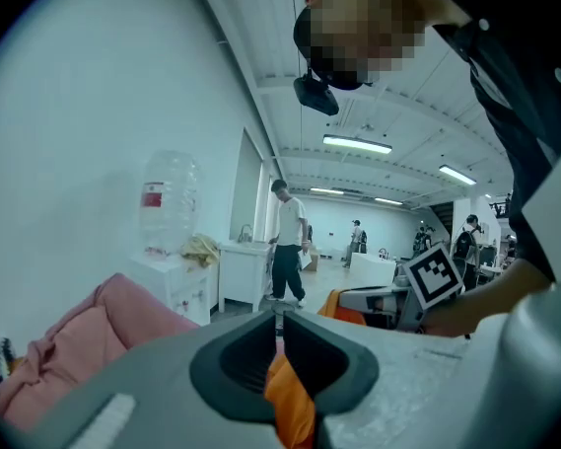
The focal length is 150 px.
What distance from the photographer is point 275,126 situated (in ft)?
8.262

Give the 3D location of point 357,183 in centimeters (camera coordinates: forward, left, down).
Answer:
(425.2, -234.8, -129.6)

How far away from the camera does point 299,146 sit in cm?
315.6

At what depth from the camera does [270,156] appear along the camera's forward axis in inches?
131.85

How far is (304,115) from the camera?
2.157 meters

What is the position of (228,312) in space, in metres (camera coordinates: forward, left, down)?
(1.382, 0.561, 0.938)

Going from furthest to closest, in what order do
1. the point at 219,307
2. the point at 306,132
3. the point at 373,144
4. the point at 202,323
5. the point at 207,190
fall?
the point at 306,132, the point at 373,144, the point at 219,307, the point at 207,190, the point at 202,323

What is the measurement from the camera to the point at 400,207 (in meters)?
4.255

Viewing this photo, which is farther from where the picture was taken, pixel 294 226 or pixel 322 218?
pixel 322 218

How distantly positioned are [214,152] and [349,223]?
424.4 centimetres

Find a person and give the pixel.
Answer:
(290,240)

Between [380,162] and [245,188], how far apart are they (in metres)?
3.116

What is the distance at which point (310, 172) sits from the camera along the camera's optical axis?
4.280m

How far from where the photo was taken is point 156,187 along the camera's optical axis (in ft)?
1.566

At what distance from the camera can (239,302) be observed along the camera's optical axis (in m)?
1.619

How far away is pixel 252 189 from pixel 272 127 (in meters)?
1.248

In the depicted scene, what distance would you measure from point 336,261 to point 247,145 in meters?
3.982

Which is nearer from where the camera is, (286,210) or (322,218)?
(286,210)

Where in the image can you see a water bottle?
[169,206]
